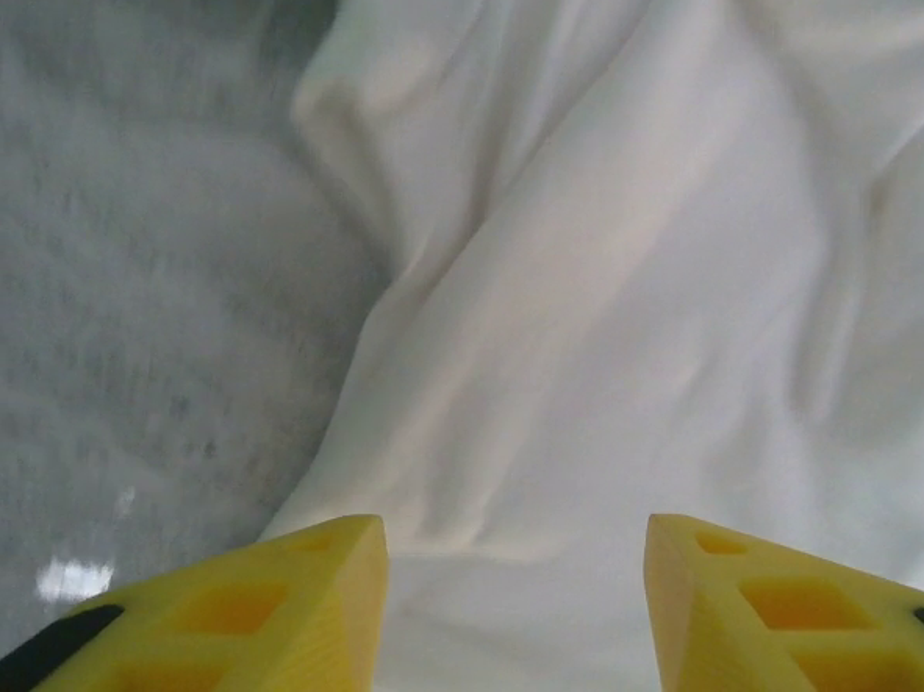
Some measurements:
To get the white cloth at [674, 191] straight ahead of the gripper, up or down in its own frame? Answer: up
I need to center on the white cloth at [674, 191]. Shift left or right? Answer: right
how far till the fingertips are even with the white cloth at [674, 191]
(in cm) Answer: 7.7
